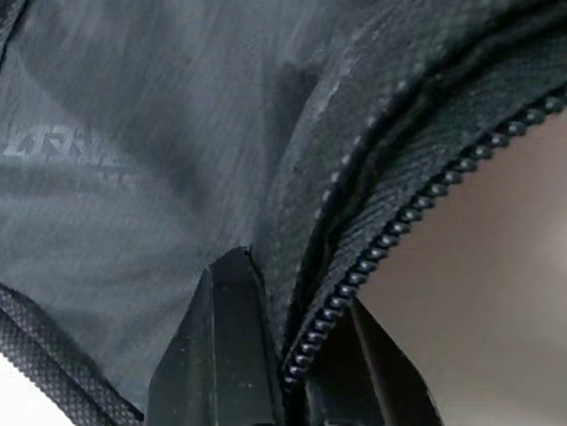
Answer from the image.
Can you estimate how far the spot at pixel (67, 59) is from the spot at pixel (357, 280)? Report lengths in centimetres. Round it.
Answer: About 8 centimetres.
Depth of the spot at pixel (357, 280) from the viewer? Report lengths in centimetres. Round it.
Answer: About 7 centimetres.
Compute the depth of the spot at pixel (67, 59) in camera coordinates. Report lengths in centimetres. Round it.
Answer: About 11 centimetres.
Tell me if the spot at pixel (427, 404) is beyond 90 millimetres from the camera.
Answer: No.
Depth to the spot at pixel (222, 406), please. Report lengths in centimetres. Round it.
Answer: About 6 centimetres.
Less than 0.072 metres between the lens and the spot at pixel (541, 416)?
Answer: No.
